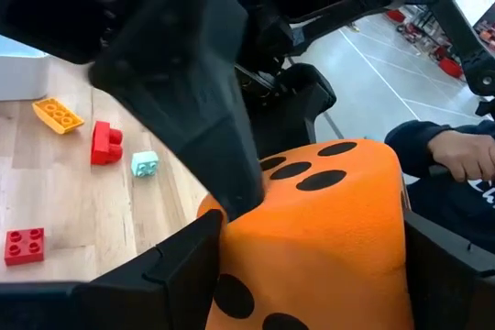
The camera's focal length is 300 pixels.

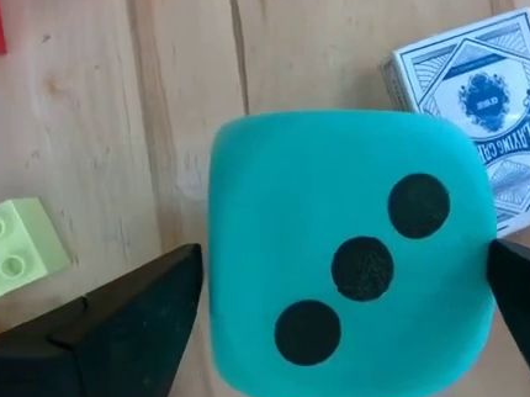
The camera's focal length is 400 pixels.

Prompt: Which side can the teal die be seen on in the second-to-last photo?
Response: Left.

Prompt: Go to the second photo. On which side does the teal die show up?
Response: Right.

